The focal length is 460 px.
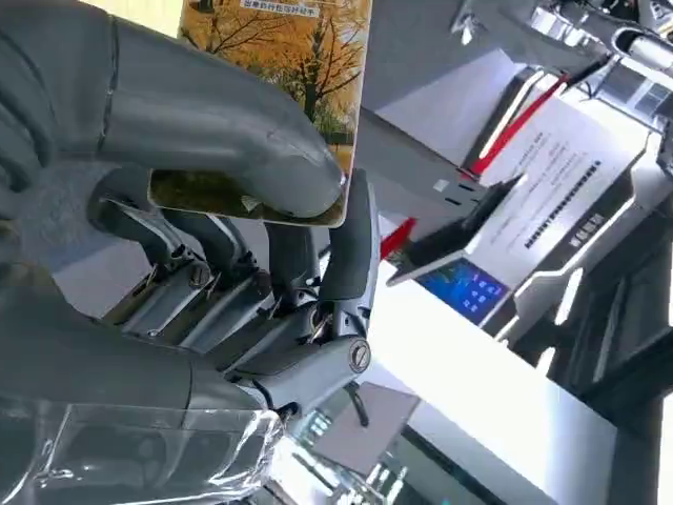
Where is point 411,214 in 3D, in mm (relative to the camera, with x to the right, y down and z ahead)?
(222, -113, 1353)

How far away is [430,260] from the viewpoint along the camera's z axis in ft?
4.108

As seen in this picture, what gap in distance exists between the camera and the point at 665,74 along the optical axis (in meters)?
1.618

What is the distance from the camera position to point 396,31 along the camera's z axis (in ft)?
8.181

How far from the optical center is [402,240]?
4.569ft

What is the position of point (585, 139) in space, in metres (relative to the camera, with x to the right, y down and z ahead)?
(2.993, -1.361, 5.474)

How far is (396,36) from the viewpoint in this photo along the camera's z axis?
99.30 inches

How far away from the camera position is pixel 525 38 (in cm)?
291.5

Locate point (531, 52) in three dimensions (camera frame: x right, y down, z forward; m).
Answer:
(1.258, -1.294, 2.935)

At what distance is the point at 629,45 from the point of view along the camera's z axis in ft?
5.368

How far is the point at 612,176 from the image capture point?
17.793 ft

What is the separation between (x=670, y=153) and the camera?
401.5 centimetres
